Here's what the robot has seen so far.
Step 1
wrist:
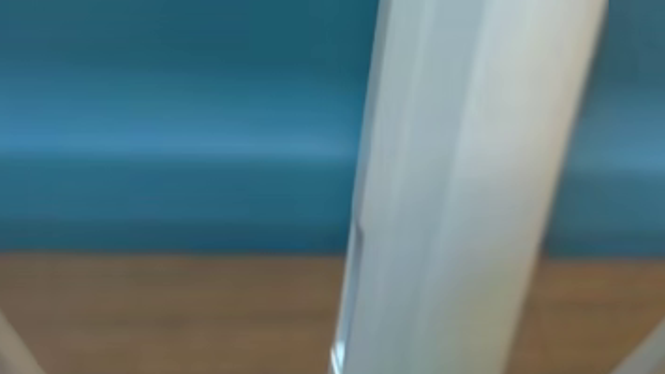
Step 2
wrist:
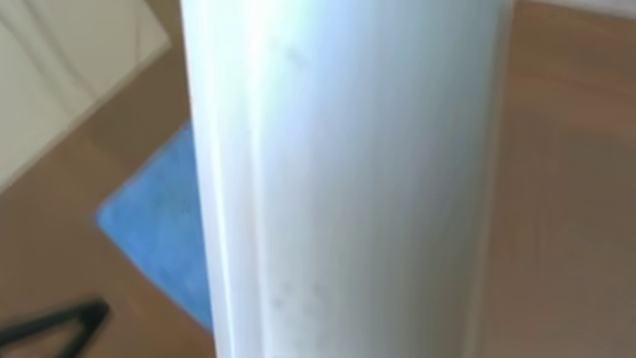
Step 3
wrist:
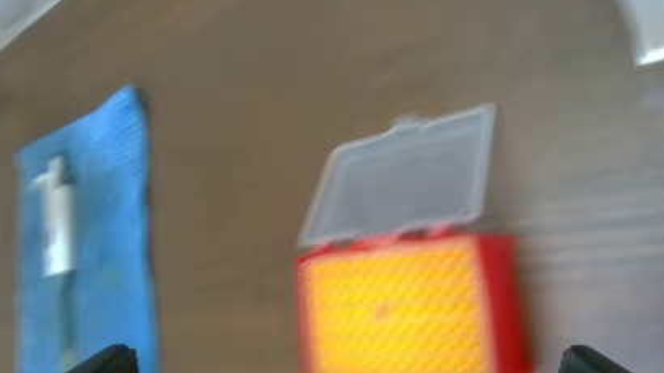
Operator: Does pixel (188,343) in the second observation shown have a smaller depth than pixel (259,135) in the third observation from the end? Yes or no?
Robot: no
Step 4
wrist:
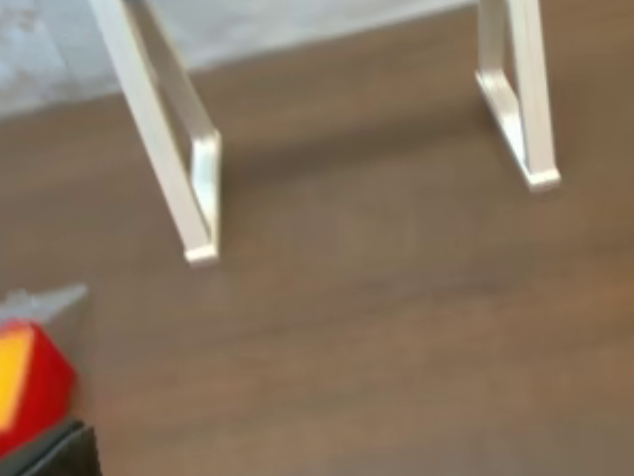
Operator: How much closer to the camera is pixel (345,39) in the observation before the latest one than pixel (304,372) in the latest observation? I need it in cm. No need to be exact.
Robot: 8
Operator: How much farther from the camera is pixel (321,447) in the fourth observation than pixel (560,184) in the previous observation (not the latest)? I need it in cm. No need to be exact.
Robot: 14
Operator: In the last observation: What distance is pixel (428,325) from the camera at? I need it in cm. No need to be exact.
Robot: 49
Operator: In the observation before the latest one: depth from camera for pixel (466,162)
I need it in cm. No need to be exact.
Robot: 34
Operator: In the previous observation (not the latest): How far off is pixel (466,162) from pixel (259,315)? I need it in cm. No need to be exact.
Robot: 22
